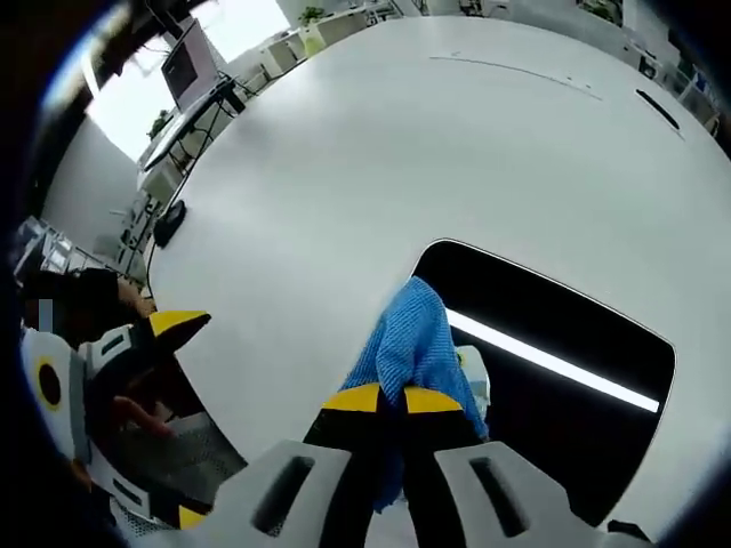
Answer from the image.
How long would a straight line from the blue cleaning cloth at (x=409, y=337) to the white table at (x=400, y=148) be (cm)? Answer in JSON. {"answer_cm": 18}
Determine whether the blue cleaning cloth at (x=409, y=337) or the white table at (x=400, y=148) is closer to the camera. Answer in JSON. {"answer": "blue cleaning cloth"}
Determine whether point (x=242, y=418) is located at a distance greater than 10 centimeters from the camera. Answer in JSON. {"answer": true}
Report the point-to-point distance between point (x=490, y=201) and point (x=490, y=138). (Unit: cm) Answer in JSON. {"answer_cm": 8}
Can you tell if point (x=490, y=138) is more than 40 centimeters away from the camera? Answer in JSON. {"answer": false}
